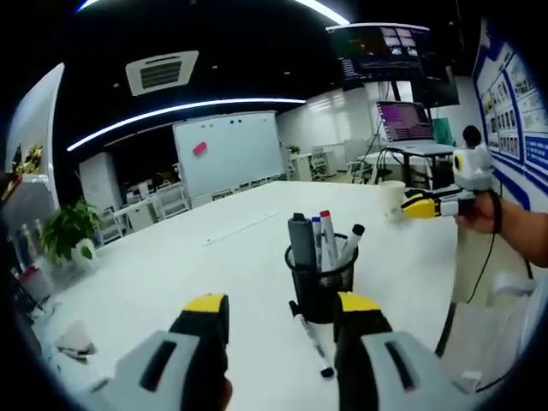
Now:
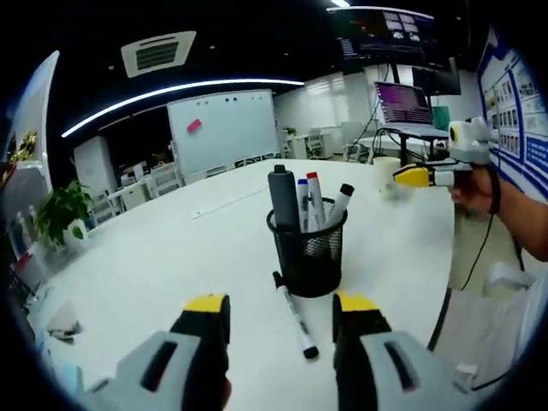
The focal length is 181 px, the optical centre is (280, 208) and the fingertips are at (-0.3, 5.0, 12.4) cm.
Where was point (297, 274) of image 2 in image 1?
[312, 303]
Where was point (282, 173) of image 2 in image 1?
[301, 221]
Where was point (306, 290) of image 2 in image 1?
[321, 317]
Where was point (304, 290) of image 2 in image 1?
[319, 317]
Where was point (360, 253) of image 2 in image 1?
[366, 277]
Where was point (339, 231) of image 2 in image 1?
[350, 267]
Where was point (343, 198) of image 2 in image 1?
[355, 238]
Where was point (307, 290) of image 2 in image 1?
[322, 317]
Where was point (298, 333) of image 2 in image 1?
[315, 356]
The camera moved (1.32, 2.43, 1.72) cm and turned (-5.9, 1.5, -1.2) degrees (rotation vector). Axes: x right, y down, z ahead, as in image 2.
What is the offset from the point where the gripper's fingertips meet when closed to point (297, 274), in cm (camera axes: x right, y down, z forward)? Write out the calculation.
In image 1: (312, 303)
Lens distortion: too large to triangulate
Depth by eye ≈ 18.9 cm
Right of the camera ≈ 1.9 cm
Down from the camera ≈ 7.2 cm
From the fingertips = (right, down, depth) − fingertips = (1.9, 7.2, 18.9) − (-0.3, 5.0, 12.4) = (2.2, 2.2, 6.5) cm
Between the fingers? no
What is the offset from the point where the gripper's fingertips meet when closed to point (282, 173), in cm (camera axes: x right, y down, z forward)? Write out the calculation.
In image 1: (301, 221)
Lens distortion: small
Corrected for the turn = (301, 221) rotated by (5.9, -1.5, 1.2) degrees = (296, 203)
Parallax in y = 203 − 173 = 30 px
Pixels from centre = 203 − 208 = -5 px
Depth = (focal length × move down − pixels from centre × move ahead) / parallax = (181 × 2.43 − (-5) × 1.72) / 30 = (439.83 − (-8.6)) / 30 = 448.43 / 30 = 14.9 cm
Right of the camera = (x − centre x) × depth / focal length = (282 − 280) × 14.9 / 181 = 0.2 cm
Down from the camera = (y − centre y) × depth / focal length = (173 − 208) × 14.9 / 181 = -2.9 cm
From the fingertips = (right, down, depth) − fingertips = (0.2, -2.9, 14.9) − (-0.3, 5.0, 12.4) = (0.5, -7.9, 2.5) cm
Between the fingers? no
